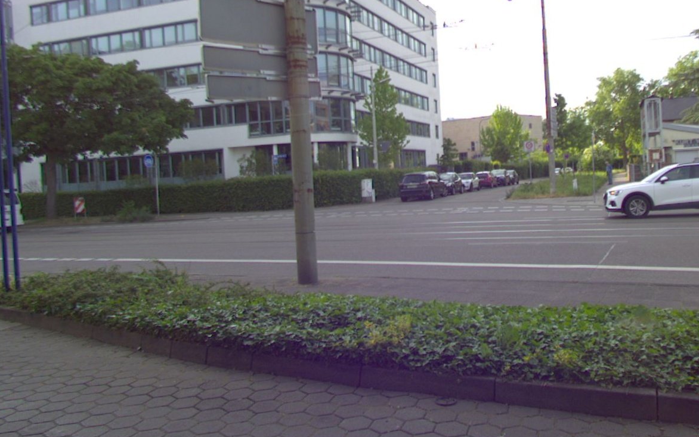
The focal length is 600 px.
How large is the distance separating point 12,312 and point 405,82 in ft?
188

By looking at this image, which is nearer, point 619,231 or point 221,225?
point 619,231

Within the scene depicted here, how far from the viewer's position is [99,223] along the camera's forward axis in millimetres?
33263

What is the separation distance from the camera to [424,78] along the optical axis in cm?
6880

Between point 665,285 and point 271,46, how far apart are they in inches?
265

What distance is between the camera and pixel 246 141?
43.1 metres

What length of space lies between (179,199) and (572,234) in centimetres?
2619

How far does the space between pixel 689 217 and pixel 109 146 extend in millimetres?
26806

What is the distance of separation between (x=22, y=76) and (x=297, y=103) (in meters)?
27.3

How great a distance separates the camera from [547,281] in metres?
9.19

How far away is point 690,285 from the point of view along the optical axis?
8.00m

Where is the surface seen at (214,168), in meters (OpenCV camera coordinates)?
(-9.21, -3.43, 42.63)

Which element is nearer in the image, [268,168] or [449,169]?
[268,168]

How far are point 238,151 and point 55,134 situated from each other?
13.6 m

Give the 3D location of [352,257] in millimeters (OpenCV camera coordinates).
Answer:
(101, 819, 13066)

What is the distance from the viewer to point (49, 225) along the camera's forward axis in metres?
34.6

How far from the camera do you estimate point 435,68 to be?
7220cm

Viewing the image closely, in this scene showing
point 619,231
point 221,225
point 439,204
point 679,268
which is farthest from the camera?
point 439,204

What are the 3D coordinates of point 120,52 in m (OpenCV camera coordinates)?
(-17.30, -12.36, 47.35)

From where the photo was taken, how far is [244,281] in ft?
35.5

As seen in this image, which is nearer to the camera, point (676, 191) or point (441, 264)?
point (441, 264)

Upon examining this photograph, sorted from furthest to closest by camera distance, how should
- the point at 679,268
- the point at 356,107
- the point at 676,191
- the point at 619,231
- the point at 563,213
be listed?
the point at 356,107 > the point at 563,213 > the point at 676,191 > the point at 619,231 > the point at 679,268

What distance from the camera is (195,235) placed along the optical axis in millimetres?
22551
